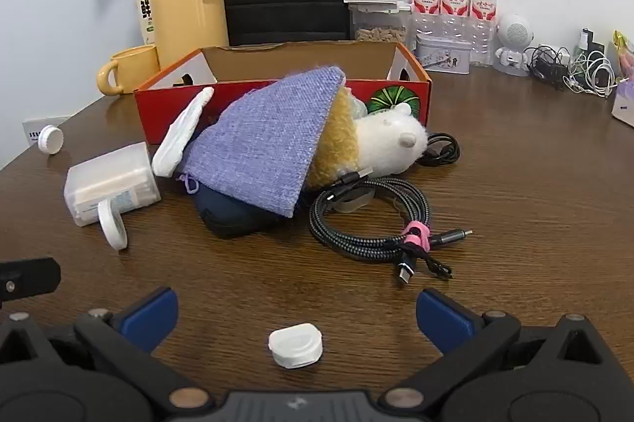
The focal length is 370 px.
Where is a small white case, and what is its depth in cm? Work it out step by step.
Pixel: (296, 345)
Endpoints: (271, 353), (322, 340)
Span in pixels = √((322 − 271)² + (353 − 340)²) = 53 px
Actual span ≈ 2.7 cm
Distance = focal length × actual span / span in pixels = 370 × 2.7 / 53 = 18.8 cm
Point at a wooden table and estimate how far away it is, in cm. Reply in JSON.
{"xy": [544, 204], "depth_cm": 28.3}
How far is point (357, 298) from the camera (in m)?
0.22
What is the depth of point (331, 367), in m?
0.18
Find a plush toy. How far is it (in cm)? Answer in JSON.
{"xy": [376, 141], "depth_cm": 28.4}
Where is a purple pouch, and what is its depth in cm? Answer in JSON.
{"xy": [270, 140], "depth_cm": 24.2}
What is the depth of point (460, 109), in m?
0.47
